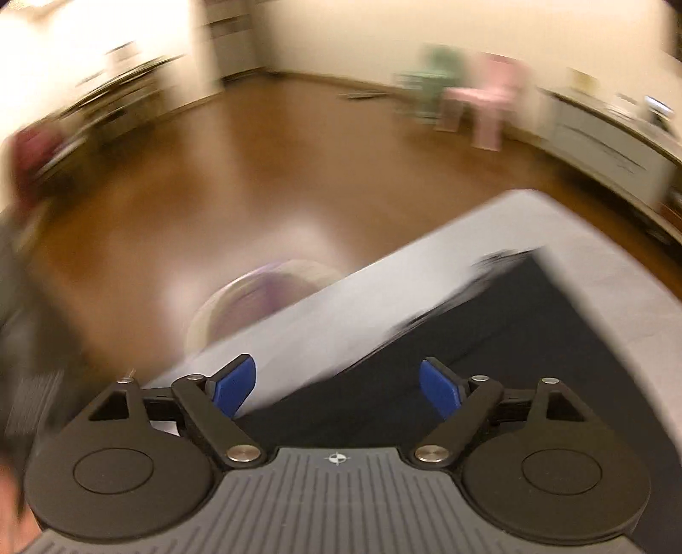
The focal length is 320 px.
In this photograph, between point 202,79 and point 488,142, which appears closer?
point 488,142

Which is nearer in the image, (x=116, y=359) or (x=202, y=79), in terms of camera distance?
(x=116, y=359)

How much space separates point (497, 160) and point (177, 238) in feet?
5.481

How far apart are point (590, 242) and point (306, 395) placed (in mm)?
380

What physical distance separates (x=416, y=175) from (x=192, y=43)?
347.1 cm

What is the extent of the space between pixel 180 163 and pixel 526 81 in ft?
7.616

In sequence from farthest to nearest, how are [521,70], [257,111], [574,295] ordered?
1. [257,111]
2. [521,70]
3. [574,295]

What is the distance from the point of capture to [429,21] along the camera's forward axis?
157.0 centimetres

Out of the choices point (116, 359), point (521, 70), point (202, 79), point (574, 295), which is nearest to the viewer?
point (574, 295)

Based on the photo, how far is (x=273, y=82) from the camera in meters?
3.381

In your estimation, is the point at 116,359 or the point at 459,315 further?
the point at 116,359

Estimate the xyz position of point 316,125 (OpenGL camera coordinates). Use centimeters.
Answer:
(-14.9, 113.4, -202.6)

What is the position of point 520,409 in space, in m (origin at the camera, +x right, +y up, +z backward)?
(0.049, -0.033, -0.072)

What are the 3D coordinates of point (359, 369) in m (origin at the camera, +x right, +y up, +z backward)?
(0.016, -0.063, -0.243)

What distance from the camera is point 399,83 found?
2222 mm

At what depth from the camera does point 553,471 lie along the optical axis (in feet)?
0.147

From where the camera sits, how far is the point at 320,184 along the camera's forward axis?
4.797 ft

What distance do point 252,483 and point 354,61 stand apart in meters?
3.265

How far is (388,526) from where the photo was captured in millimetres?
43

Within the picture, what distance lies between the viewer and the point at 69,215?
1.865 meters

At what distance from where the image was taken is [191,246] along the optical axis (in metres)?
1.289

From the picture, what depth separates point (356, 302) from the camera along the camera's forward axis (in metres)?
0.294

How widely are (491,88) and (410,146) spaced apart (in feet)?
2.252
